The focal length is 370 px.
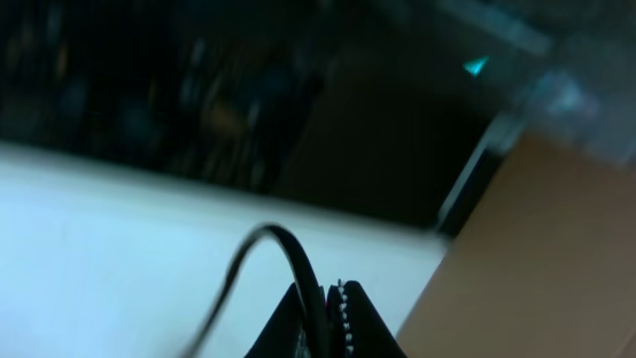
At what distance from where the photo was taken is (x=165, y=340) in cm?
66.3

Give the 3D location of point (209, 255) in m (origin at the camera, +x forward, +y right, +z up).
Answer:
(0.623, -0.179, -0.126)

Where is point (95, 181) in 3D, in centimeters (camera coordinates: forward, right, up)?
(48.0, -28.3, -0.3)

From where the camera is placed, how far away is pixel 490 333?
0.900 meters

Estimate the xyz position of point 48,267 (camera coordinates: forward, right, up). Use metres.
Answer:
(0.499, -0.356, -0.117)

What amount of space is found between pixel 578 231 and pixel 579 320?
18.7 cm

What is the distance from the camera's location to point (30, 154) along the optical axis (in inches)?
18.07

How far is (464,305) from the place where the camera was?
0.965 metres

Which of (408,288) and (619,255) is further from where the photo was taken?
(408,288)

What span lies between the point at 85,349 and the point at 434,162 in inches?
33.88

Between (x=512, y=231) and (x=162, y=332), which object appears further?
(x=512, y=231)

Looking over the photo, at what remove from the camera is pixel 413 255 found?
951 mm

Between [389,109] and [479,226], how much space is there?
0.407 metres

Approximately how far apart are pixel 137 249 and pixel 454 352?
32.21 inches

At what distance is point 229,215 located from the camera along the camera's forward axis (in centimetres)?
60.5

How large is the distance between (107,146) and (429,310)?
0.890m

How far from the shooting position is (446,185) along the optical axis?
42.94 inches

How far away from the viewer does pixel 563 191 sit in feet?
2.754

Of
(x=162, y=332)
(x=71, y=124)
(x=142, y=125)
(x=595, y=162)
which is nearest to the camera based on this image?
(x=71, y=124)

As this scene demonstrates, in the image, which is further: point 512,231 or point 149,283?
point 512,231

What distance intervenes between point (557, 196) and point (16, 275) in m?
1.009

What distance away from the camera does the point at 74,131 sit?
1.743 feet

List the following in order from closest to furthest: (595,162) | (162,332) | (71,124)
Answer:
1. (71,124)
2. (162,332)
3. (595,162)
